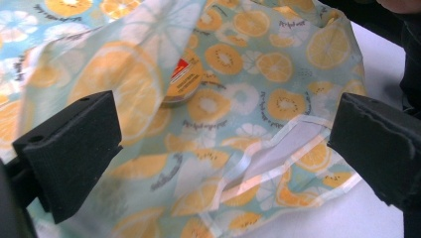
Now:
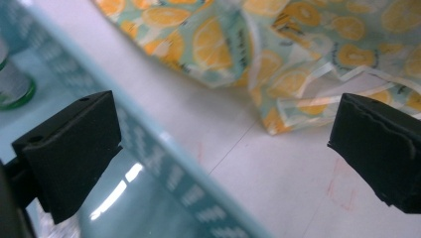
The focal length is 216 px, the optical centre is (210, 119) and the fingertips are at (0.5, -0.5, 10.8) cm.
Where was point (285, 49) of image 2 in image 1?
[170, 182]
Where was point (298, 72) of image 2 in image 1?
[205, 183]
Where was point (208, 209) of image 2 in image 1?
out of view
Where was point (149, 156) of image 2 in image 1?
out of view
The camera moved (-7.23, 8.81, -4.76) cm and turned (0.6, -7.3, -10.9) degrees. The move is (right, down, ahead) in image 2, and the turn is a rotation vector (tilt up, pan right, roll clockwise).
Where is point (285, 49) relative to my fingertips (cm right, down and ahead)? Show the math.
Same point in image 1: (170, 182)
Lens distortion: small
Corrected for the turn = (170, 182) rotated by (-0.6, 7.3, 10.9) degrees = (187, 177)
Shift in y = 177 - 49 = 128 px
Pixels from centre = 177 - 119 = 58 px
Depth = (focal length × move down - pixels from centre × move ahead) / shift = (216 × 8.81 - 58 × (-4.76)) / 128 = (1902.96 - (-276.08)) / 128 = 2179.04 / 128 = 17.0 cm
Right of the camera = (x - centre x) × depth / focal length = (285 - 210) × 17.0 / 216 = 5.9 cm
Down from the camera = (y - centre y) × depth / focal length = (49 - 119) × 17.0 / 216 = -5.5 cm
Offset = (right, down, depth) - fingertips = (5.9, -5.5, 17.0) - (0.5, -0.5, 10.8) = (5.4, -5.0, 6.2) cm
Between the fingers? no
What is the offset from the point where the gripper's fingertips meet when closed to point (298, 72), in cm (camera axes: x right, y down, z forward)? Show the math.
Same point in image 1: (205, 183)
Lens distortion: small
Corrected for the turn = (205, 183) rotated by (-0.6, 7.3, 10.9) degrees = (220, 186)
Shift in y = 186 - 72 = 114 px
Pixels from centre = 186 - 119 = 67 px
Depth = (focal length × move down - pixels from centre × move ahead) / shift = (216 × 8.81 - 67 × (-4.76)) / 114 = (1902.96 - (-318.92)) / 114 = 2221.88 / 114 = 19.5 cm
Right of the camera = (x - centre x) × depth / focal length = (298 - 210) × 19.5 / 216 = 7.9 cm
Down from the camera = (y - centre y) × depth / focal length = (72 - 119) × 19.5 / 216 = -4.2 cm
Offset = (right, down, depth) - fingertips = (7.9, -4.2, 19.5) - (0.5, -0.5, 10.8) = (7.4, -3.7, 8.7) cm
Between the fingers? no
